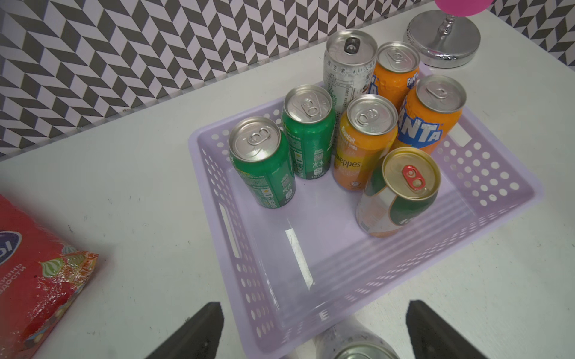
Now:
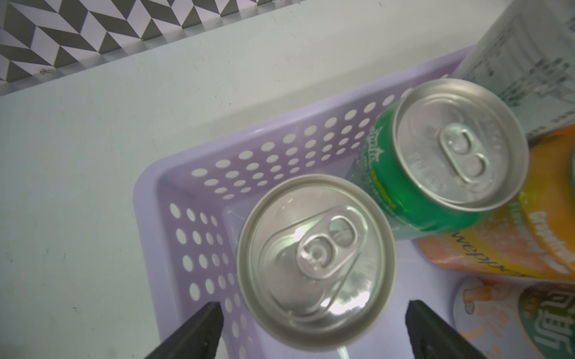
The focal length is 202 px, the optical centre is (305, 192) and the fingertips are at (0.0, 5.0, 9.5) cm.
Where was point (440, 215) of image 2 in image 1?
[302, 127]
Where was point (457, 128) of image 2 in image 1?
[308, 100]
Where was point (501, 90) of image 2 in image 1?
[327, 87]
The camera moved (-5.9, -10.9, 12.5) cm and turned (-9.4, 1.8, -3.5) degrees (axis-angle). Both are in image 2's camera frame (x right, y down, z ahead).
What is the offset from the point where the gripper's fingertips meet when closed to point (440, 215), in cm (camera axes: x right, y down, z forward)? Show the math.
In image 1: (302, 127)
Lens distortion: small
Without the rotation = (302, 127) rotated by (9.4, -1.8, 3.5) degrees = (301, 88)
Disparity in x = 301 - 440 = -139 px
Pixels from centre = 301 - 305 = -4 px
Depth = (focal length · move right - pixels from centre · move ahead) / disparity = (202 · (-5.9) - (-4) · 12.5) / (-139) = (-1191.8 - (-50)) / (-139) = -1141.8 / (-139) = 8.2 cm
Right of the camera ≈ 5.4 cm
Down from the camera ≈ 0.8 cm
Offset = (right, down, depth) - fingertips = (5.4, 0.8, 8.2) - (0.0, 5.0, 9.5) = (5.4, -4.2, -1.3) cm
Is that point where the fingertips would close? no
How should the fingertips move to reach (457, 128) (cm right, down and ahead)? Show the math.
In image 1: (308, 100)
Lens distortion: small
Without the rotation = (308, 100) rotated by (9.4, -1.8, 3.5) degrees = (309, 57)
Disparity in x = 309 - 457 = -148 px
Pixels from centre = 309 - 305 = 4 px
Depth = (focal length · move right - pixels from centre · move ahead) / disparity = (202 · (-5.9) - 4 · 12.5) / (-148) = (-1191.8 - 50) / (-148) = -1241.8 / (-148) = 8.4 cm
Right of the camera = (x - centre x) · depth / focal length = (457 - 305) · 8.4 / 202 = 6.3 cm
Down from the camera = (y - centre y) · depth / focal length = (128 - 192) · 8.4 / 202 = -2.7 cm
Offset = (right, down, depth) - fingertips = (6.3, -2.7, 8.4) - (0.0, 5.0, 9.5) = (6.3, -7.7, -1.1) cm
Is that point where the fingertips would close? no
